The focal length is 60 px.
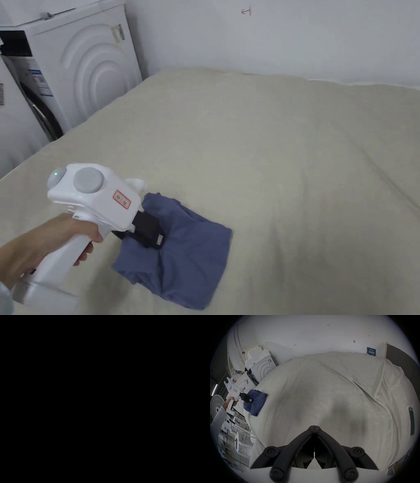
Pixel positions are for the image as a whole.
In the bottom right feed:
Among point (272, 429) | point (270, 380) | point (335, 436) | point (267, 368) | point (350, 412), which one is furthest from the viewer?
point (267, 368)

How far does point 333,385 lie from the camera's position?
25.3 cm

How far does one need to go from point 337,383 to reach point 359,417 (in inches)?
6.38

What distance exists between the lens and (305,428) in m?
0.18

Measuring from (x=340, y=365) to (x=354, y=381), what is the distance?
179 millimetres

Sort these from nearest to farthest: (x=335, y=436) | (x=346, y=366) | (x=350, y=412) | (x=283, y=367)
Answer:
(x=335, y=436)
(x=350, y=412)
(x=346, y=366)
(x=283, y=367)

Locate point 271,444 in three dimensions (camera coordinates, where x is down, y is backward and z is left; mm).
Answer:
(173, -156, 168)

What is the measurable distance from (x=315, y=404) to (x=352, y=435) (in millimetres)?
159

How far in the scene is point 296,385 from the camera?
0.32 m

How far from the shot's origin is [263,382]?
0.62 m

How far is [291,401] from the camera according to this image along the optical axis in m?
0.26

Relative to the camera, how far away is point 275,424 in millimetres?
206

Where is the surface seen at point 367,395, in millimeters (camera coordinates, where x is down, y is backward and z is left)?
(-12, -182, -197)

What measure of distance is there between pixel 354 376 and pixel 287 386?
1.217ft

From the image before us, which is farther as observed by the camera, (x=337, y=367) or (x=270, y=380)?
(x=270, y=380)

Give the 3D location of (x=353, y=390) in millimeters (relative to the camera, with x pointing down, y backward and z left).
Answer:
(-36, -214, -150)

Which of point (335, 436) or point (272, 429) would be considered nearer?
point (335, 436)

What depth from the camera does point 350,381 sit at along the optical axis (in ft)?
0.78

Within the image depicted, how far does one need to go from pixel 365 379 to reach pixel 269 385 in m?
0.70

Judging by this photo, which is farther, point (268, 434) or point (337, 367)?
point (337, 367)

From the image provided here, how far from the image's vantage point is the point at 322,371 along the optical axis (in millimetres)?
345

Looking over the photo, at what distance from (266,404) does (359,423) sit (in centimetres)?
45.4

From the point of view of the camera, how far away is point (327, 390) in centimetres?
24.4
